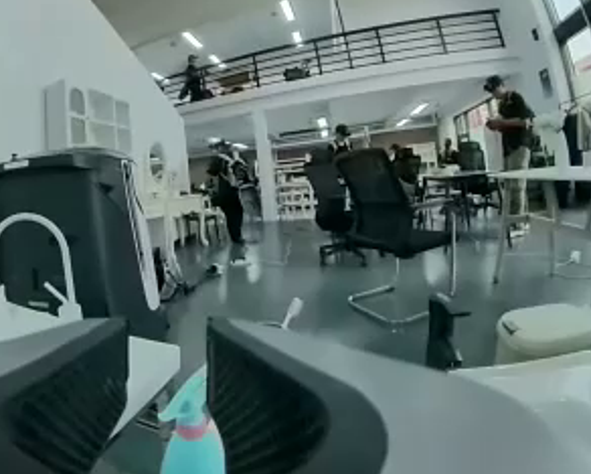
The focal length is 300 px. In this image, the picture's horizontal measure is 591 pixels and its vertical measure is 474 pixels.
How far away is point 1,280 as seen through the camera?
0.812 metres

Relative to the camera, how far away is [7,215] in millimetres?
763

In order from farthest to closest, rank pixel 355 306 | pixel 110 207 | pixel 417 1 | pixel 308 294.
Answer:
1. pixel 417 1
2. pixel 308 294
3. pixel 355 306
4. pixel 110 207

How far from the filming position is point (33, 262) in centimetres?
82.1

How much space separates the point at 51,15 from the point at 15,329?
271.7cm

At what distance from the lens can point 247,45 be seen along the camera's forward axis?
5591 mm

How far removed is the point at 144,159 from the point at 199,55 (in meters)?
3.986

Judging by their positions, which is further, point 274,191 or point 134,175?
point 274,191

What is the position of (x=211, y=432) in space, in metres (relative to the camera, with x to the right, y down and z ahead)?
(-0.067, 0.194, 0.279)

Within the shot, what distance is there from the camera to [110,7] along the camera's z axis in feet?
13.825

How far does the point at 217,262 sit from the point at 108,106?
1.892 metres

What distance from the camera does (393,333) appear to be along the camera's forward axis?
64.48 inches

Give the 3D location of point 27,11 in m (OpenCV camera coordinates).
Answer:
(-1.948, -1.766, 1.308)

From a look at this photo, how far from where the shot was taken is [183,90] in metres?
5.341

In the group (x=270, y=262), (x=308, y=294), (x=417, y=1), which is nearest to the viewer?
(x=308, y=294)

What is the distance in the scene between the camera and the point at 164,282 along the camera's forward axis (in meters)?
2.007

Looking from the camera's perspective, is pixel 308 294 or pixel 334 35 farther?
pixel 334 35

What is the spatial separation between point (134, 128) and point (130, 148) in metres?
0.419

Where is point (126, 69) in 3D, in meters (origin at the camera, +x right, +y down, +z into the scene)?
(-1.779, -1.875, 2.692)

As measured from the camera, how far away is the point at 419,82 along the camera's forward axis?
4.983 metres

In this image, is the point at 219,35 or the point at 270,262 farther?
the point at 219,35

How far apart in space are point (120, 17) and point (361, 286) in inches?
251.74

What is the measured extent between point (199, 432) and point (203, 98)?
6202 mm
